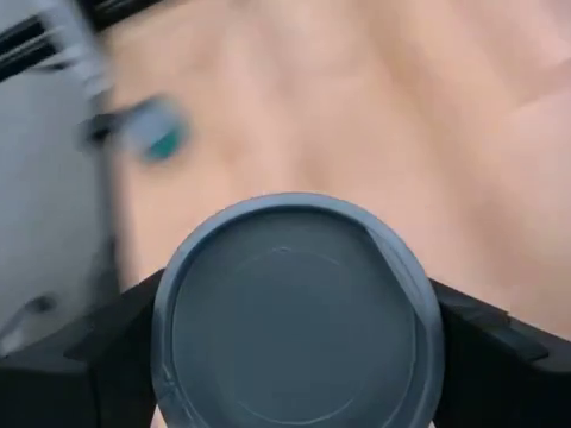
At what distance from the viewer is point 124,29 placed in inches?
20.01

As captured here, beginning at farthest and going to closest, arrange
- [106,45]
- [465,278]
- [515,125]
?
[106,45] > [515,125] > [465,278]

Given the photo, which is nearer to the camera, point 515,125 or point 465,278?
point 465,278

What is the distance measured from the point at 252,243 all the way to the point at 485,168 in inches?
12.11

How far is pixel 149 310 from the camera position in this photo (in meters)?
0.08

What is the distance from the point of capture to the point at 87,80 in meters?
0.47

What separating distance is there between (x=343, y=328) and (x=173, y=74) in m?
0.45

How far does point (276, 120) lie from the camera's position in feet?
1.30

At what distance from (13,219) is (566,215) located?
176.9cm

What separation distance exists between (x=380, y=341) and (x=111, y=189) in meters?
0.40

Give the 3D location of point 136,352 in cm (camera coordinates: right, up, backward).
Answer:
(-3.0, -2.8, -7.4)

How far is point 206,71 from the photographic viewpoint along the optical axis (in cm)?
44.4

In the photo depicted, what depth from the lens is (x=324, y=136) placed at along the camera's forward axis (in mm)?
379

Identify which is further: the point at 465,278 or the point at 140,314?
the point at 465,278

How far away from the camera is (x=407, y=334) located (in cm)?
8.4

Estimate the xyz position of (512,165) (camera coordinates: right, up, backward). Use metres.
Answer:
(0.184, 0.039, -0.332)

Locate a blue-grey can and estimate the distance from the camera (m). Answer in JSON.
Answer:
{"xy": [296, 315], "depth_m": 0.084}

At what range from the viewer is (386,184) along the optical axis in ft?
1.15
